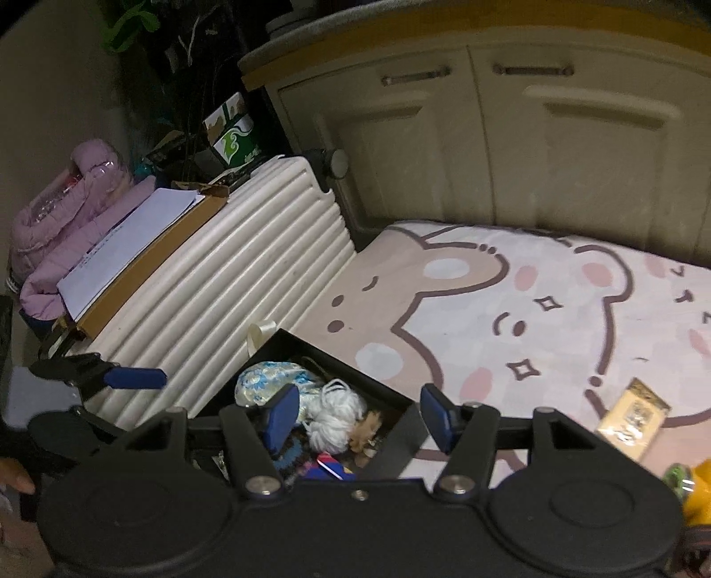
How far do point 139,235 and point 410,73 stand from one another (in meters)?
0.417

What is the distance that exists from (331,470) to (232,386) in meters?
0.155

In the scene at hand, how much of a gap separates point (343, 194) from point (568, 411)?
536 mm

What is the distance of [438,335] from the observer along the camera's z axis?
1.252 ft

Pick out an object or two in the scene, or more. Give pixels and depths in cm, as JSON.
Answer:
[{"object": "gold packet", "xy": [631, 418], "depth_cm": 20.4}]

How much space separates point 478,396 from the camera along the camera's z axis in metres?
0.309

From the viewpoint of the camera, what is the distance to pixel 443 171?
484 millimetres

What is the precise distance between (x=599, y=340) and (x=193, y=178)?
0.791 m

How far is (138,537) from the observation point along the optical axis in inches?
1.33

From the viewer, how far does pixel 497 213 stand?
486mm

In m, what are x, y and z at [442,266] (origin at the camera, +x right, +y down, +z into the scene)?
(0.114, -0.058, 0.464)

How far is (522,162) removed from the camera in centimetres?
40.1

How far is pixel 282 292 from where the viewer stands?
454 millimetres

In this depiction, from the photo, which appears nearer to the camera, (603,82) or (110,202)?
(603,82)

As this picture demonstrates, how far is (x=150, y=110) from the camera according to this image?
2.308ft

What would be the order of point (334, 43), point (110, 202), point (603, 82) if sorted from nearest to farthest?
point (603, 82)
point (334, 43)
point (110, 202)

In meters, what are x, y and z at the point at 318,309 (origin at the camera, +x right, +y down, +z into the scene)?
(-0.067, 0.004, 0.494)

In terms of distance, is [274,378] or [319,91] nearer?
[274,378]
